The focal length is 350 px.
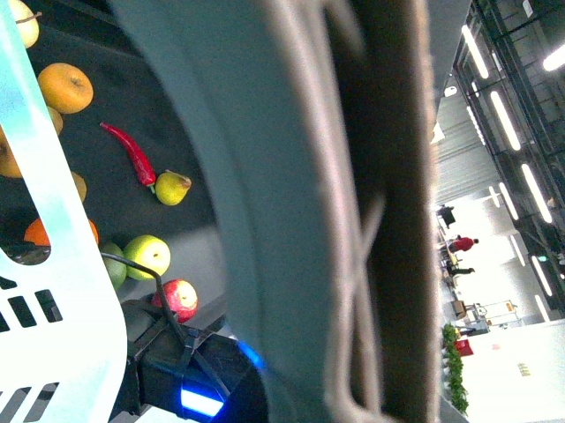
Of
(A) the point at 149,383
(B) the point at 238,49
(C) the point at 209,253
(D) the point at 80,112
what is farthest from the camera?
(C) the point at 209,253

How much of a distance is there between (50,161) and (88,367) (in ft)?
0.418

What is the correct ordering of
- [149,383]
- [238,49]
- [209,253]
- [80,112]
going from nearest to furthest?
[238,49] < [149,383] < [80,112] < [209,253]

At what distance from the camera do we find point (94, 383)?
8.20 inches

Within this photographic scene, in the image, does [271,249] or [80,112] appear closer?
[271,249]

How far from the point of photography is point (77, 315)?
216 millimetres

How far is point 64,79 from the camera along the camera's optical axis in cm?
57.2

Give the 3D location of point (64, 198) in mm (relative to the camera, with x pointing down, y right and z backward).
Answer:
(-9, -121, -194)

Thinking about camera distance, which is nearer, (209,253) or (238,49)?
(238,49)

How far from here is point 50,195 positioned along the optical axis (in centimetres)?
19.1

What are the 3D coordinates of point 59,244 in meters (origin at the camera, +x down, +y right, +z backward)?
(0.017, -0.129, -0.202)

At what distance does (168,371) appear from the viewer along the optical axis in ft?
0.913

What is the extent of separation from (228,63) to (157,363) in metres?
0.281

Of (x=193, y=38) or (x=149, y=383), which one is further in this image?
(x=149, y=383)

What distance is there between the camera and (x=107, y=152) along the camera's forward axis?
678 mm

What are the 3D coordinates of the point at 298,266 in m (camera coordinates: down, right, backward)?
(0.010, 0.003, -0.068)

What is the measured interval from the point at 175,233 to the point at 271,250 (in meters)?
0.726

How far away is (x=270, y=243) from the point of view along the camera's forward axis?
68 mm

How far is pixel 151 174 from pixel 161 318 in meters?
0.469

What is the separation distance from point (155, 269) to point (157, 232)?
12.1cm

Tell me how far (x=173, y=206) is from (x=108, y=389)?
1.985 feet

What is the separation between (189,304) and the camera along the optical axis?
2.131 ft

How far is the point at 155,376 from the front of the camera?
11.11 inches
